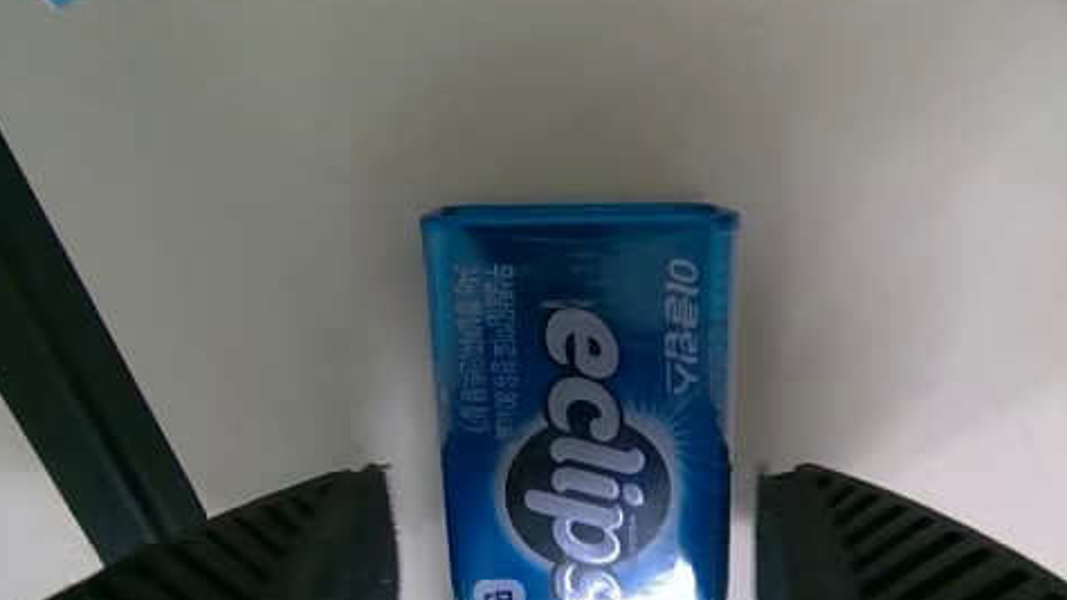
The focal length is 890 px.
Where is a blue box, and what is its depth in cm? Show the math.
Location: (580, 317)
Opposite edges: (443, 480), (728, 480)
Size in the image = 728 - 443 = 285 px
Actual size ~ 3.7 cm
Distance = focal length * actual size / size in the image = 890 * 3.7 / 285 = 11.6 cm
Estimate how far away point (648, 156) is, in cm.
12.4
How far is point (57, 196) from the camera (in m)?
0.120
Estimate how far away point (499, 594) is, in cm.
12.1
